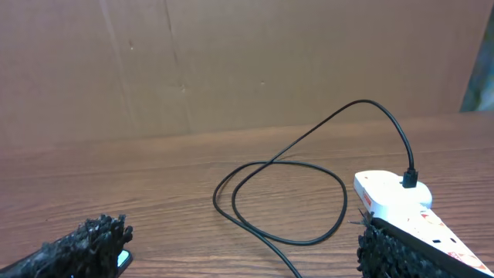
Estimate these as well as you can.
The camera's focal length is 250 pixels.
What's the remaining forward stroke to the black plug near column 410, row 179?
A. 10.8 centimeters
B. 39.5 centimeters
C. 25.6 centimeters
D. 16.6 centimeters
D. 16.6 centimeters
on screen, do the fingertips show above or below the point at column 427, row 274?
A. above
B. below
A. above
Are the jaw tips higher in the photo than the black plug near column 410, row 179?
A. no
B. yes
A. no
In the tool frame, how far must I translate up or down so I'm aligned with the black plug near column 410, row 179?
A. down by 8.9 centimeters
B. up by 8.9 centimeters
A. down by 8.9 centimeters
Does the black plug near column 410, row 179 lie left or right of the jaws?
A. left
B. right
B. right
